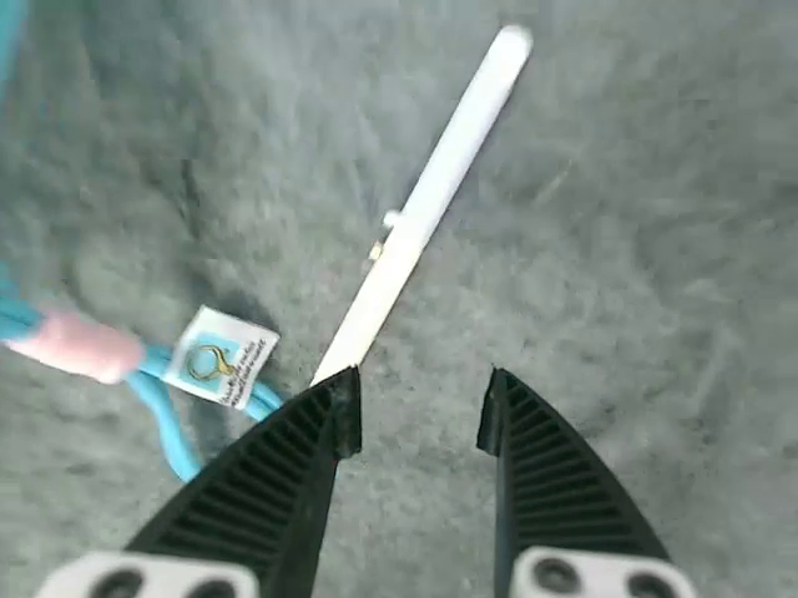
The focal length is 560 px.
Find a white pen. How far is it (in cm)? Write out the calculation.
Position in the image: (424, 212)
Endpoints: (407, 199), (442, 218)
Span in pixels = √((442 - 407)² + (218 - 199)²) = 40 px
True span ≈ 1.3 cm
Depth = focal length × true span / span in pixels = 560 × 1.3 / 40 = 18.2 cm
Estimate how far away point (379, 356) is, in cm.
19.9
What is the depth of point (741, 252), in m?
0.19
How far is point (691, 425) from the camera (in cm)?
20.6
